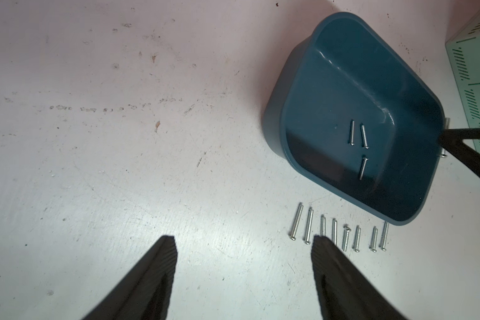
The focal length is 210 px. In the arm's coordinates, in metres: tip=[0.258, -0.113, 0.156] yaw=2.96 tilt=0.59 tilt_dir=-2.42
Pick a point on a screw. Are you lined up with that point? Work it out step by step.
Screw: pixel (299, 209)
Where the gripper would land: (190, 176)
Gap right in the picture ~ 0.141 m
Gap up in the picture ~ -0.054 m
Picture right, in the arm's axes = (cos(yaw), sin(yaw)) = (cos(2.96), sin(2.96)) = (-0.984, 0.181)
Picture up, in the arm's axes = (-sin(yaw), cos(yaw)) = (-0.181, -0.984)
Move = gap right * picture right + gap up * picture up = 0.141 * (-0.984, 0.181) + (-0.054) * (-0.181, -0.984) = (-0.129, 0.079) m
Target = tip + move = (0.258, -0.113) + (-0.129, 0.079) = (0.129, -0.034) m
Length of the move = sqrt((-0.129)**2 + 0.079**2) = 0.151 m
Lined up (within 0.02 m)? 0.151 >= 0.02, so no
